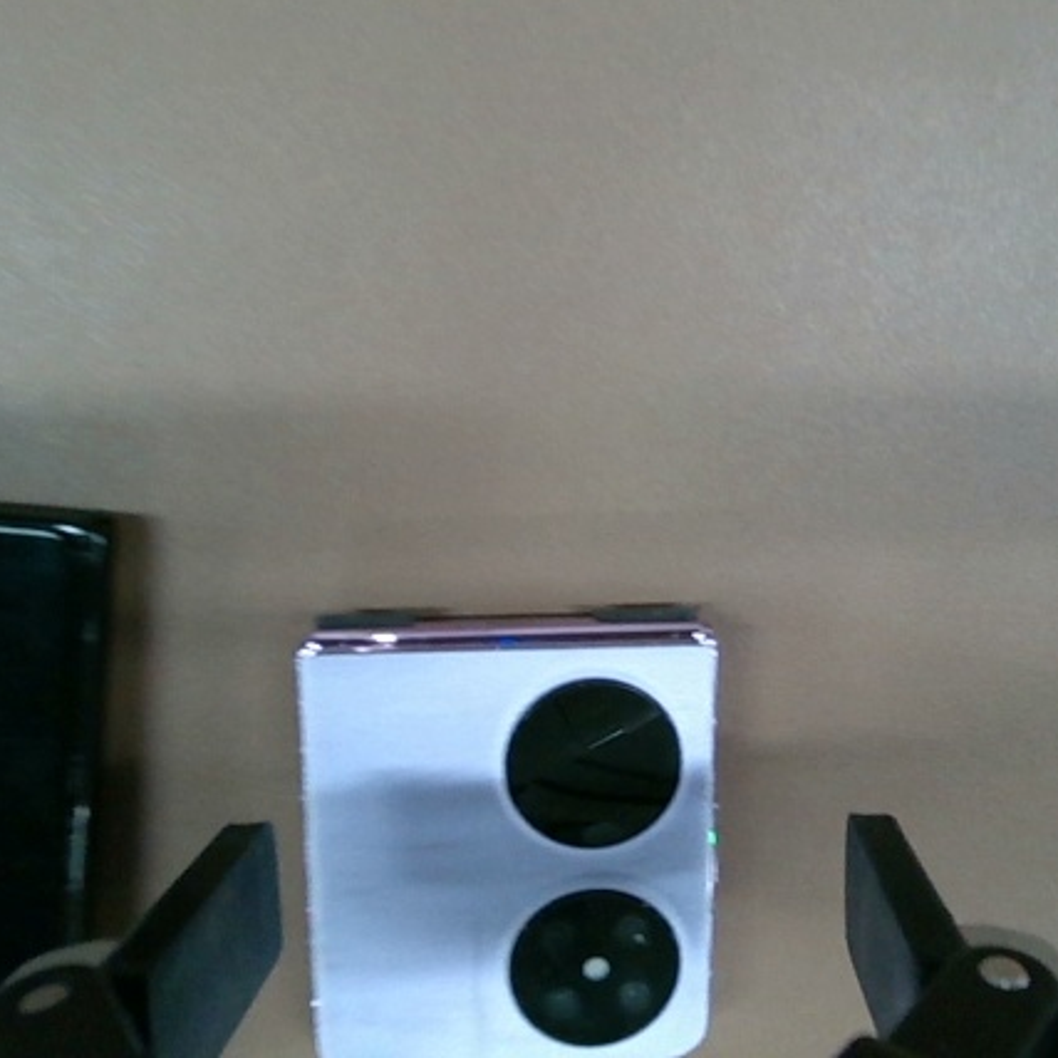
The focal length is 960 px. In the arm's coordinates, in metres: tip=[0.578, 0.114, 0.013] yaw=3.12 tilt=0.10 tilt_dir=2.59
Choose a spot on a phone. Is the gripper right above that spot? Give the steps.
Phone: pixel (511, 836)
Going straight down, the gripper lands at: (565, 813)
Gap right in the picture ~ -0.010 m
Gap up in the picture ~ -0.004 m
Picture right, in the arm's axes = (cos(yaw), sin(yaw)) = (cos(3.12), sin(3.12)) = (-1.000, 0.022)
Picture up, in the arm's axes = (-sin(yaw), cos(yaw)) = (-0.022, -1.000)
Move = gap right * picture right + gap up * picture up = -0.010 * (-1.000, 0.022) + (-0.004) * (-0.022, -1.000) = (0.010, 0.004) m
Target = tip + move = (0.578, 0.114) + (0.010, 0.004) = (0.588, 0.118) m
Length of the move = sqrt(0.010**2 + 0.004**2) = 0.011 m
Lined up (within 0.02 m)? 0.011 < 0.02, so yes
